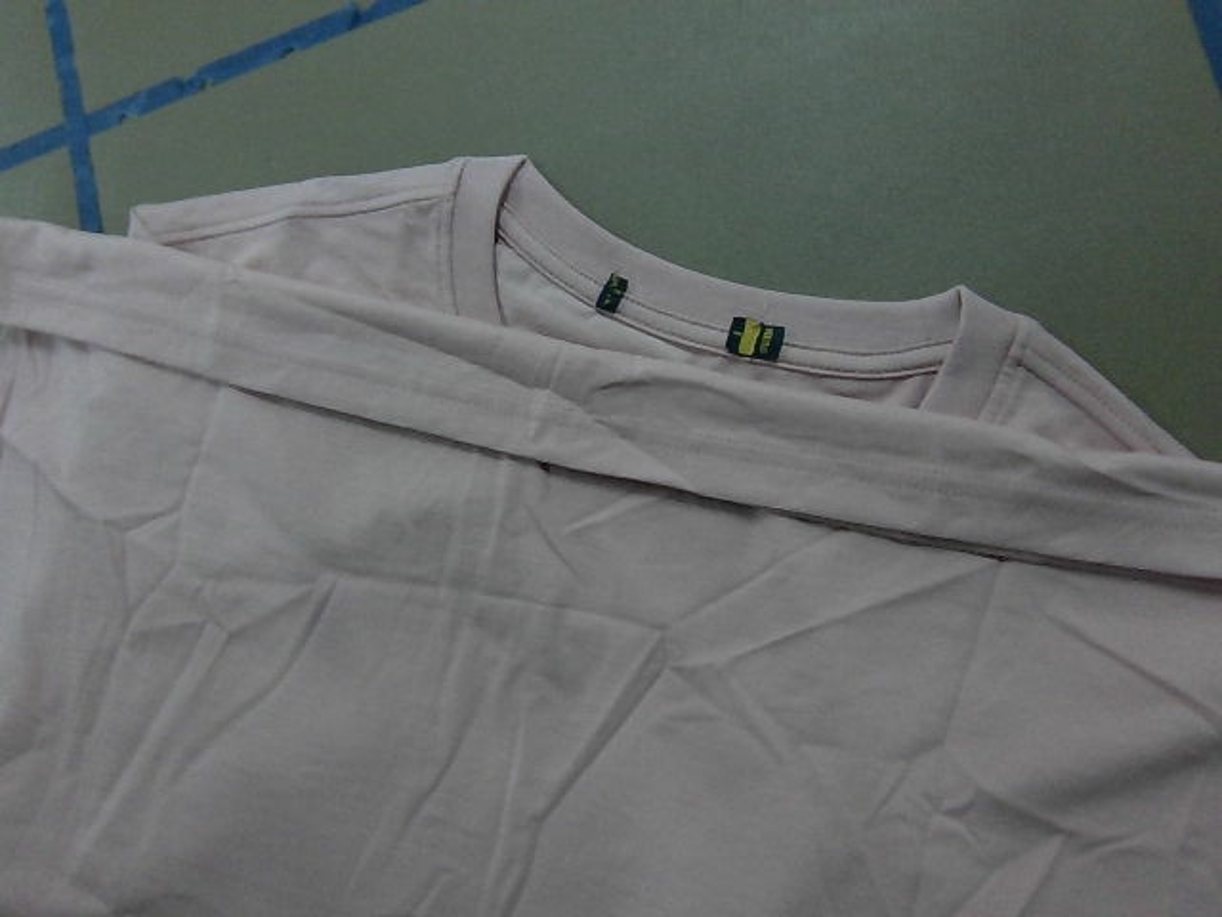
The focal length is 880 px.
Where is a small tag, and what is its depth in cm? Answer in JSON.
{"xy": [753, 339], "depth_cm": 28.2}
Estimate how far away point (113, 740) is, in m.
0.314
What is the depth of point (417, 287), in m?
0.306
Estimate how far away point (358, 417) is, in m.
0.308
